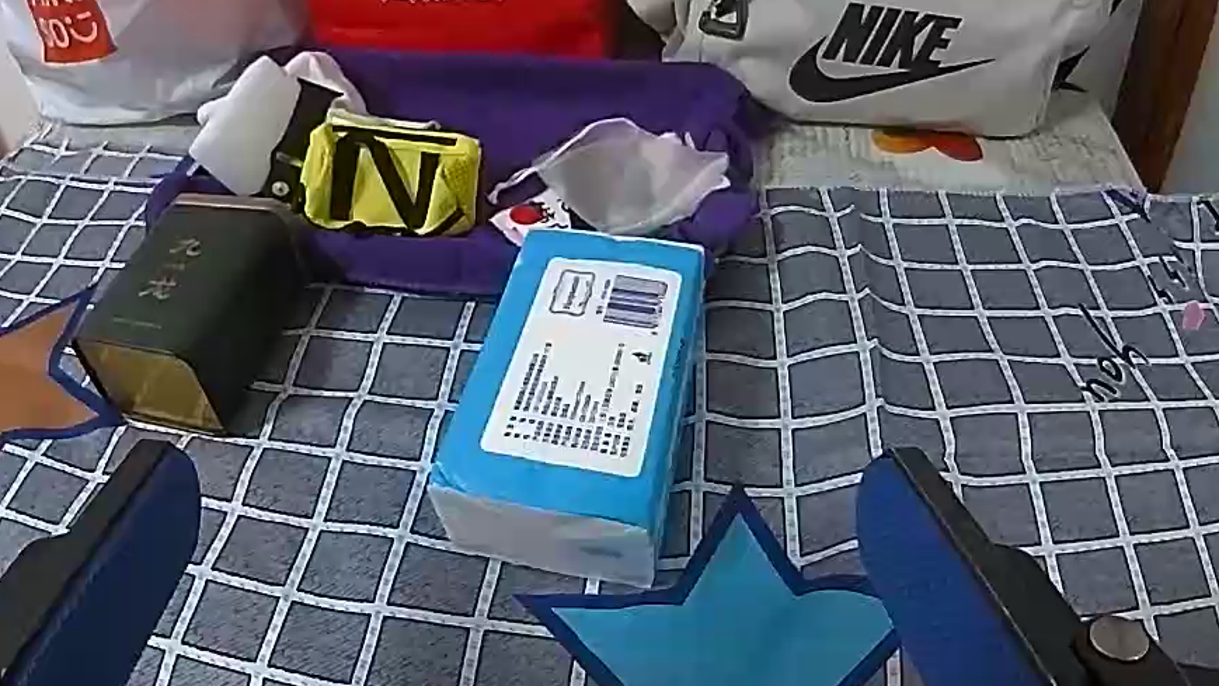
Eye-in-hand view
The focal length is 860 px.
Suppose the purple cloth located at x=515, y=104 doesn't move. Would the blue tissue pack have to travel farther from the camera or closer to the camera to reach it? farther
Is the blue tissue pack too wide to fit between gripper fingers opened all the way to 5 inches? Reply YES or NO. NO.
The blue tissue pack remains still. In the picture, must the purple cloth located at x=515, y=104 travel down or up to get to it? down
